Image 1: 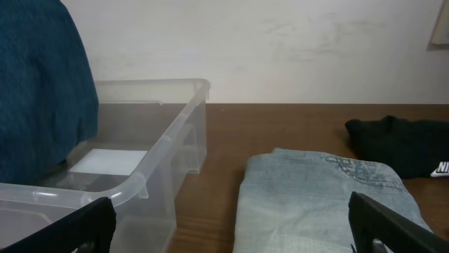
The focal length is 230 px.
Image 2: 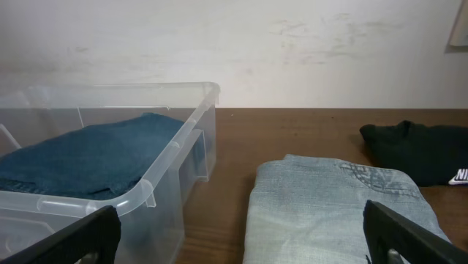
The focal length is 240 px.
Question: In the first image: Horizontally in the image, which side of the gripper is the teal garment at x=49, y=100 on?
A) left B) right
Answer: A) left

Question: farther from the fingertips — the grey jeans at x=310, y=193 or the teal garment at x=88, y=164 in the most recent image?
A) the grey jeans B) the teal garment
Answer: B) the teal garment

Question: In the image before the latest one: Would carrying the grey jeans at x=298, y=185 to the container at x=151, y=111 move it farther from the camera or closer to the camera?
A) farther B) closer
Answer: A) farther

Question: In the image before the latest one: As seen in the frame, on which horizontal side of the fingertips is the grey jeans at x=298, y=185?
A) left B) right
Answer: B) right

